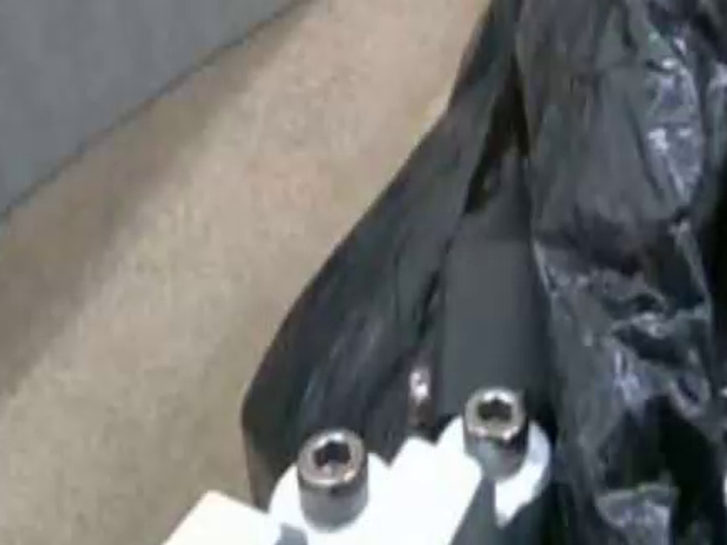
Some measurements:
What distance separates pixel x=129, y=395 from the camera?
Pixel x=129, y=395 has a depth from the camera of 57.7 centimetres.
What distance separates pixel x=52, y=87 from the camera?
Pixel x=52, y=87 has a depth from the camera of 62.2 centimetres.
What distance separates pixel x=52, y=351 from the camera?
Pixel x=52, y=351 has a depth from the camera of 59.3 centimetres.
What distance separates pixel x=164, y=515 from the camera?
Pixel x=164, y=515 has a depth from the camera of 53.5 centimetres.
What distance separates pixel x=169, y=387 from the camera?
Pixel x=169, y=387 has a depth from the camera of 57.9 centimetres.
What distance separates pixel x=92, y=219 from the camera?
Pixel x=92, y=219 has a depth from the camera of 64.7 centimetres.
